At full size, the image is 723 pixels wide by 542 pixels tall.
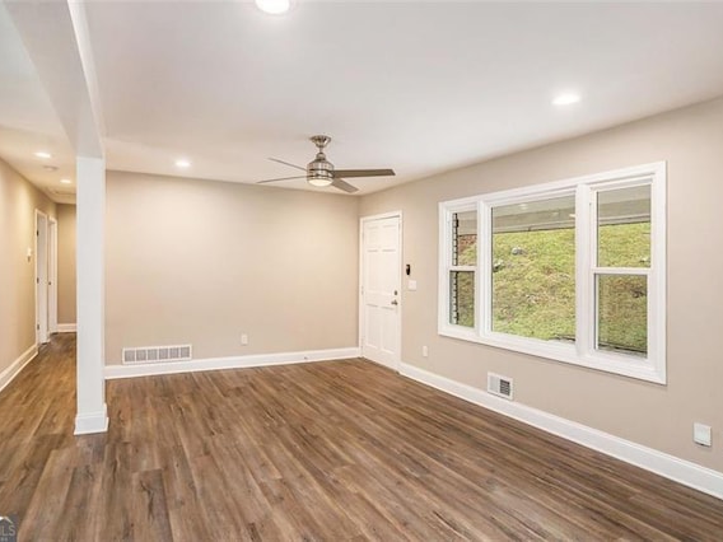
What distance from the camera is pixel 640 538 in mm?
2360

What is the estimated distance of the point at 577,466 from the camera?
10.5ft

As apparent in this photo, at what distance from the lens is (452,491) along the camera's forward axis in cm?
277

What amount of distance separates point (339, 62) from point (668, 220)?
2.57 m

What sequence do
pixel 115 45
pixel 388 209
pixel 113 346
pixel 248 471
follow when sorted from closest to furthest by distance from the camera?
pixel 115 45 < pixel 248 471 < pixel 113 346 < pixel 388 209

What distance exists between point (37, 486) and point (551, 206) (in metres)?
4.56

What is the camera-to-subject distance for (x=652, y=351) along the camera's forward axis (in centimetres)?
323

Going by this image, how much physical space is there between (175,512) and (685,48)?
3783mm

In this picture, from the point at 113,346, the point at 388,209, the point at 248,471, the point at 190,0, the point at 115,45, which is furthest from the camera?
the point at 388,209

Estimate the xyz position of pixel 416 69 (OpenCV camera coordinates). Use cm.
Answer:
(32, -119, 251)

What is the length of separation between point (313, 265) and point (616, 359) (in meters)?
4.17

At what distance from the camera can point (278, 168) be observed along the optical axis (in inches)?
197

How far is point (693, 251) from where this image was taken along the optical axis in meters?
3.01

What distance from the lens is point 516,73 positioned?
255cm

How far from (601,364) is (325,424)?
7.84 ft

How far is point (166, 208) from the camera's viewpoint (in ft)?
18.0

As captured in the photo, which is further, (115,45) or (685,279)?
(685,279)

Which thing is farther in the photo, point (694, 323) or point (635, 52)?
point (694, 323)

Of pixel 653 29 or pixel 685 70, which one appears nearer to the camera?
pixel 653 29

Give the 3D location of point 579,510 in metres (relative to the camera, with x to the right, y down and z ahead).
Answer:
(1.31, 1.44, 2.60)

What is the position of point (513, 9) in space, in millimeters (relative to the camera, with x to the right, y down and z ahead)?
(677, -1171, 1929)

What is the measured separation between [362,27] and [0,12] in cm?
173

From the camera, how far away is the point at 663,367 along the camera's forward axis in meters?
3.13
